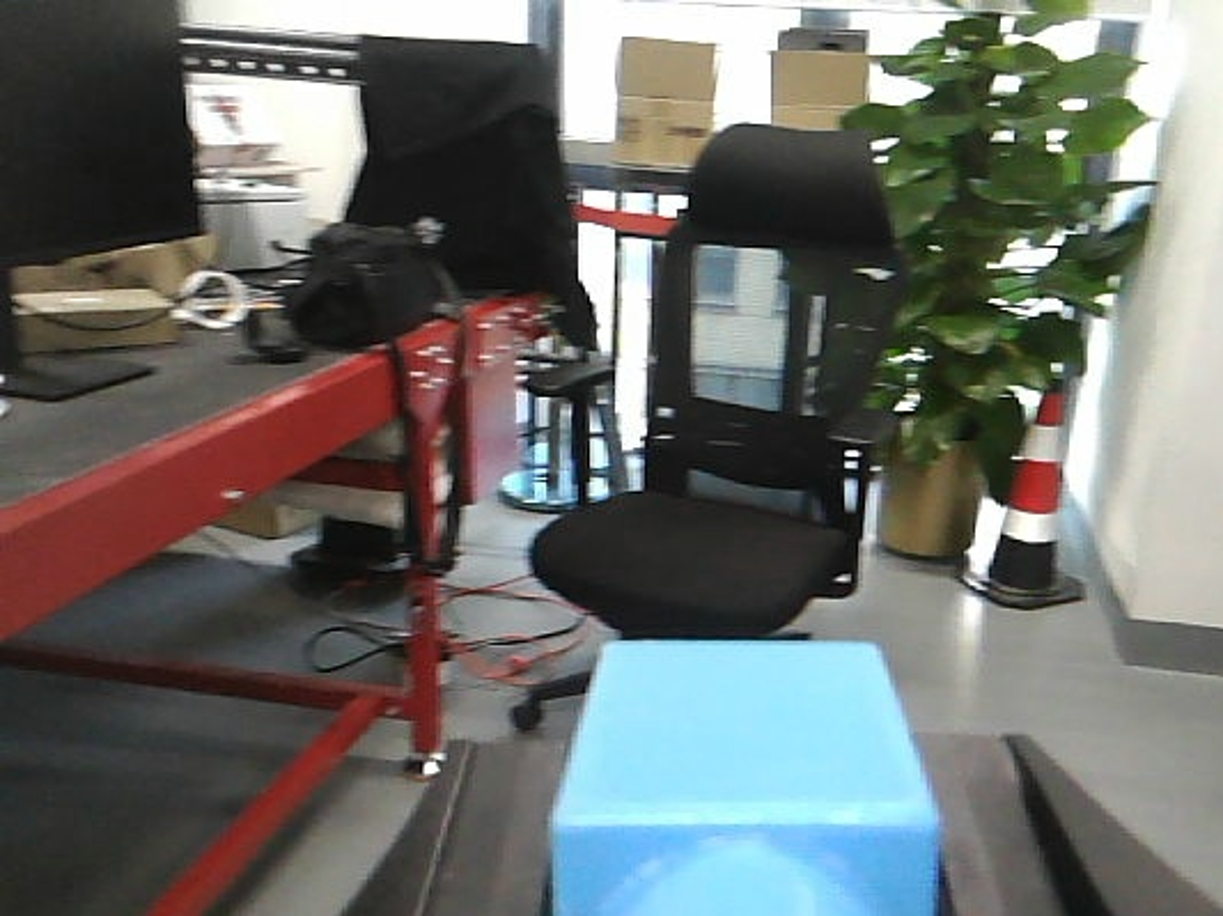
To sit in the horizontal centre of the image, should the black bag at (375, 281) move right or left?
right
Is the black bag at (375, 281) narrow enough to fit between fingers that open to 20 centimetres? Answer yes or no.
yes
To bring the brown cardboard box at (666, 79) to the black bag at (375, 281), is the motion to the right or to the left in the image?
left
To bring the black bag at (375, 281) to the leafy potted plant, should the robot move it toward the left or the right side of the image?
right
